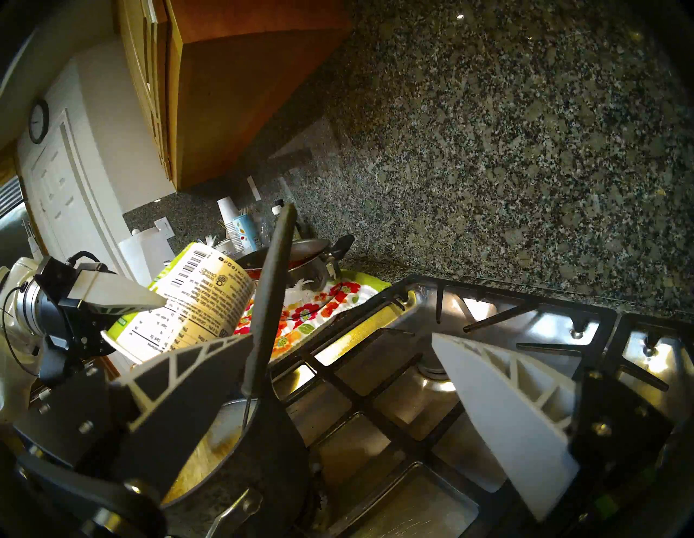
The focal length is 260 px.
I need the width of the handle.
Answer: 1.8 cm.
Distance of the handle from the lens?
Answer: 15.6 cm.
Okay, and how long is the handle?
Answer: 12.3 cm.
